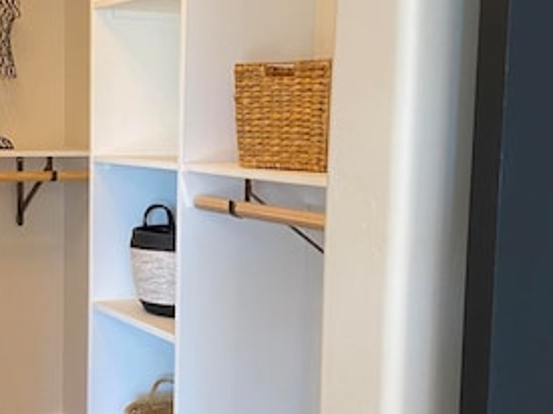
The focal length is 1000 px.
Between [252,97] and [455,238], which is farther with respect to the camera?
[252,97]

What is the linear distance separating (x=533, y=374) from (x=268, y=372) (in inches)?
56.4

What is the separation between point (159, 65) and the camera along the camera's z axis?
8.80 feet

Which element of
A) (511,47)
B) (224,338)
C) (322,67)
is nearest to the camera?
(511,47)

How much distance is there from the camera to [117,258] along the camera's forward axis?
266cm

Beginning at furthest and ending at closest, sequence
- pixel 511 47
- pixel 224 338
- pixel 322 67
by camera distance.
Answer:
1. pixel 224 338
2. pixel 322 67
3. pixel 511 47

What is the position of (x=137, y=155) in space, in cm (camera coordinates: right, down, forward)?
(-36, -13, 261)

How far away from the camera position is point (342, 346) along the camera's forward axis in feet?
3.69

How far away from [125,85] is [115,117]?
0.09 metres

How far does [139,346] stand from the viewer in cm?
271

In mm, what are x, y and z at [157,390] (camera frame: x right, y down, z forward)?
(-329, 510, 2766)

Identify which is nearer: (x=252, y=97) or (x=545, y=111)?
(x=545, y=111)

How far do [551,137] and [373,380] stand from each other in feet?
1.02

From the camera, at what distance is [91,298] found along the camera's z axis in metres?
2.64

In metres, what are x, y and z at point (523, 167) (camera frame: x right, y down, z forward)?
(0.23, -0.04, 0.98)

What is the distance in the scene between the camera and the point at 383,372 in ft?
3.53

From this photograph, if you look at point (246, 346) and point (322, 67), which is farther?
point (246, 346)

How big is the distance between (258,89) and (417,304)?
42.7 inches

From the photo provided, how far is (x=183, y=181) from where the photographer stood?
2254 mm

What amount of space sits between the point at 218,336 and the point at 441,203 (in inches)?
51.8

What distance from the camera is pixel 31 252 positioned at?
3575mm

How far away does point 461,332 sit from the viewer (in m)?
1.10

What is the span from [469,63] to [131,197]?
169cm
